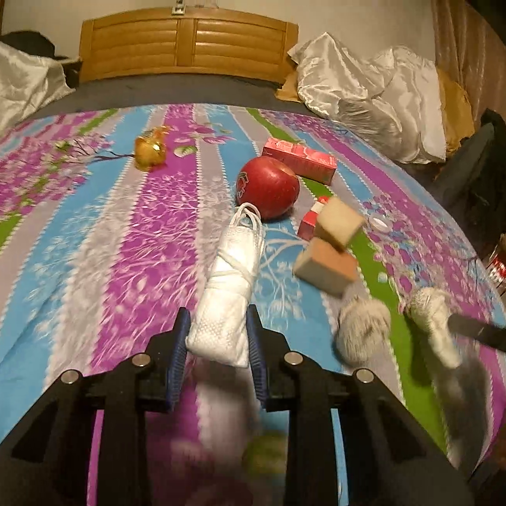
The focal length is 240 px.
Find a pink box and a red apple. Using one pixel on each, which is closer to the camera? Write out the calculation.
Pink box: at (312, 164), depth ≈ 35.9 cm
Red apple: at (266, 183), depth ≈ 25.2 cm
Compare the depths: 25.2 < 35.9
Answer: red apple
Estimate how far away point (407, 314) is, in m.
0.194
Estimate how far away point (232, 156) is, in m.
0.395
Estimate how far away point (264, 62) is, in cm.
121.3
